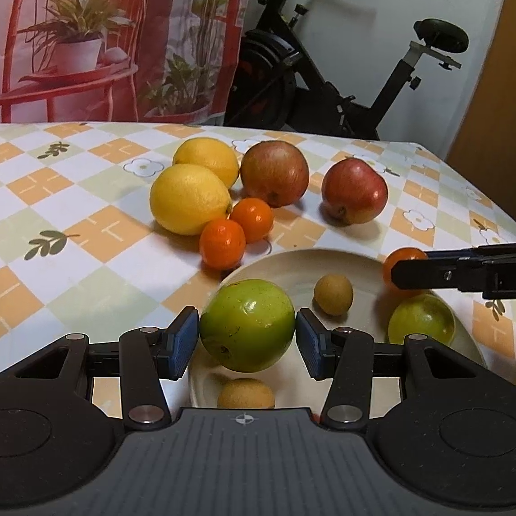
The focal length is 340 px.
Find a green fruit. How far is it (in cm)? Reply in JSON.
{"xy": [248, 321], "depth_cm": 14.0}
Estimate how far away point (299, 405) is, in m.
0.17
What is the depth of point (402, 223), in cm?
35.6
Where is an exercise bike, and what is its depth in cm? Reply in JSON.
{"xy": [265, 96], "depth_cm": 134.1}
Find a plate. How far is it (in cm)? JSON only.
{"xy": [295, 271], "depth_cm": 23.9}
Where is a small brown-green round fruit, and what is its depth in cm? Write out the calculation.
Pixel: (333, 289)
Opposite edges: (333, 274), (333, 316)
Apparent span = 316 − 274 = 42 px
Physical span ≈ 2.8 cm
Distance = focal length × physical span / apparent span = 340 × 2.8 / 42 = 22.7 cm
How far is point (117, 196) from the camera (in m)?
0.30
